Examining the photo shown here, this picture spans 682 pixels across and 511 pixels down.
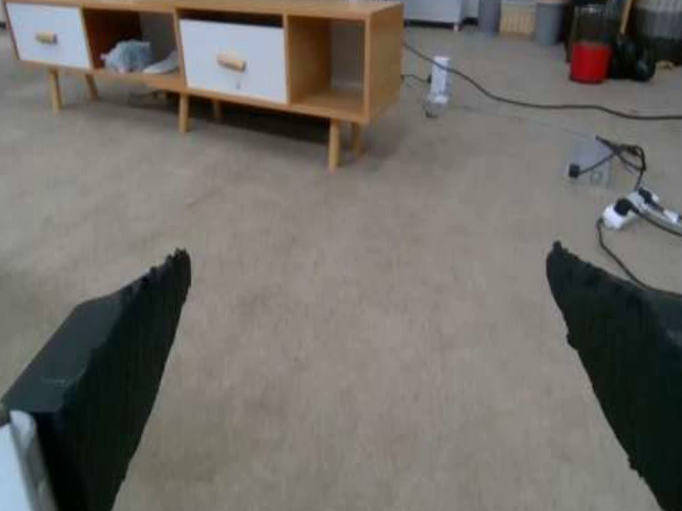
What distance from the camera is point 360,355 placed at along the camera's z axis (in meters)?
0.85

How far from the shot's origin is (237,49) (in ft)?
5.15

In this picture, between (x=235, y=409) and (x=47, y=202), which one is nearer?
(x=235, y=409)

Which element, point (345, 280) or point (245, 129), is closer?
point (345, 280)

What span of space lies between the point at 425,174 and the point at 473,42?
2.42 m

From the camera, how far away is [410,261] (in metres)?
1.11

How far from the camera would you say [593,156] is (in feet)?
4.98

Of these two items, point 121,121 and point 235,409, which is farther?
point 121,121

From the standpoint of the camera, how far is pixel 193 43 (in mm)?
1656

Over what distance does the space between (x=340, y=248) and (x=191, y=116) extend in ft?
3.93

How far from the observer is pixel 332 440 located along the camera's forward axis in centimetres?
70.8

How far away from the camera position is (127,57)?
1.85 meters

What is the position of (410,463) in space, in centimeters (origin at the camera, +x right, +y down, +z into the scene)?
(10.7, 24.2, 67.5)

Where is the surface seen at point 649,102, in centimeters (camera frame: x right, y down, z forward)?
(154.8, -57.5, 221.8)

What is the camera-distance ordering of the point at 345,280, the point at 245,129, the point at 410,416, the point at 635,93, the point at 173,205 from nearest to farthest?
1. the point at 410,416
2. the point at 345,280
3. the point at 173,205
4. the point at 245,129
5. the point at 635,93

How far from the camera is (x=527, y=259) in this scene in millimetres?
1121

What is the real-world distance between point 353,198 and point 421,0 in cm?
326.2

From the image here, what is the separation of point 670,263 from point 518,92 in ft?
4.79

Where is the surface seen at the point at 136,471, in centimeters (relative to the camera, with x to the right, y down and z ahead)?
(-31.4, 24.9, 65.9)

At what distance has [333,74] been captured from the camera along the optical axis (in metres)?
1.74

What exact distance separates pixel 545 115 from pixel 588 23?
39.34 inches

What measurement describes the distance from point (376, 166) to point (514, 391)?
3.029 ft

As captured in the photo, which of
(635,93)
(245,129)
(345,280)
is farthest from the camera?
(635,93)
